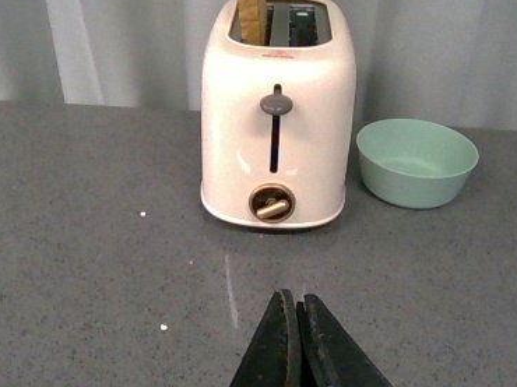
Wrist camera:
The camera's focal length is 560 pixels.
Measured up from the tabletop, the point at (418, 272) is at 0.0 cm.
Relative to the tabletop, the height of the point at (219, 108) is 12.5 cm.
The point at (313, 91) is 14.5 cm above the tabletop.
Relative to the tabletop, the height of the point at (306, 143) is 10.2 cm.
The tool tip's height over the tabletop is 23.2 cm.
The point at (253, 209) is 4.1 cm above the tabletop.
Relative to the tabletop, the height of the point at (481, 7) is 15.7 cm.
